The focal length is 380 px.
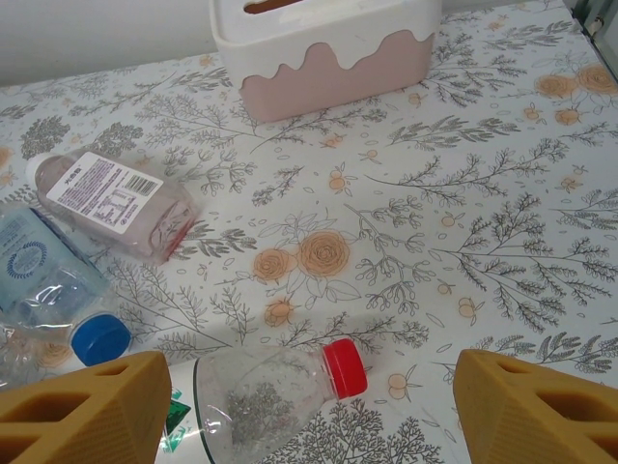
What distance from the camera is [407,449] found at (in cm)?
21.9

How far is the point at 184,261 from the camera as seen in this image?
30.7 cm

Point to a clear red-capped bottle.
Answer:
(281, 388)

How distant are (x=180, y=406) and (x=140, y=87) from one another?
37.3 cm

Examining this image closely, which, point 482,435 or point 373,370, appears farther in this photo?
point 373,370

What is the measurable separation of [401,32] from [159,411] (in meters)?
0.316

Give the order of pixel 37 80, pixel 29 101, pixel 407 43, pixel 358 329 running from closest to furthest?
pixel 358 329 → pixel 407 43 → pixel 29 101 → pixel 37 80

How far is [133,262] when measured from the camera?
314 millimetres

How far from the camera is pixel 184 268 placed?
30.3cm

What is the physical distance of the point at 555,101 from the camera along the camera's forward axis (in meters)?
0.326

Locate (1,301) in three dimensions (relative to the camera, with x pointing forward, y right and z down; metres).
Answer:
(0.254, -0.208, 0.047)

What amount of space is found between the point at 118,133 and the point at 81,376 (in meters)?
0.381

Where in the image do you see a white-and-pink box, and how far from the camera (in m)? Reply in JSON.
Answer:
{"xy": [328, 58], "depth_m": 0.313}

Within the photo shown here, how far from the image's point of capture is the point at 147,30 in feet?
1.525

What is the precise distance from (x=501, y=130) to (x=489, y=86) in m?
0.055

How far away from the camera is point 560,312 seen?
24.2cm

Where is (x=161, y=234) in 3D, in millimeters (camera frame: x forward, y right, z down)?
(295, -115, 3)

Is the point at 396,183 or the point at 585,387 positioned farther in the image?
the point at 396,183

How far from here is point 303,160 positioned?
33.9 cm
